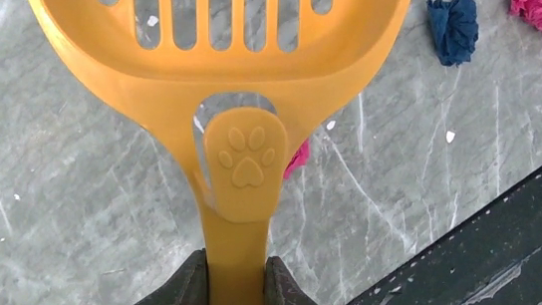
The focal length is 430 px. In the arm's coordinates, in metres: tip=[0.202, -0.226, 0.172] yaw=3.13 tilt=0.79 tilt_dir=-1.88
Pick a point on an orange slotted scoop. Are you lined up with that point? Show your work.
Orange slotted scoop: at (235, 81)
Where the gripper would land if lowered straight down: (240, 262)
Gap right in the picture ≈ -0.008 m
Gap up in the picture ≈ 0.057 m
Picture right, in the arm's axes = (cos(yaw), sin(yaw)) = (cos(3.13), sin(3.13)) = (-1.000, 0.012)
Picture up, in the arm's axes = (-sin(yaw), cos(yaw)) = (-0.012, -1.000)
Move = gap right · picture right + gap up · picture up = -0.008 · (-1.000, 0.012) + 0.057 · (-0.012, -1.000) = (0.007, -0.057) m
Target = tip + move = (0.202, -0.226) + (0.007, -0.057) = (0.209, -0.283) m
Distance to move = √(0.007² + (-0.057)²) = 0.057 m
Lined up (within 0.02 m)? 0.057 ≥ 0.02, so no
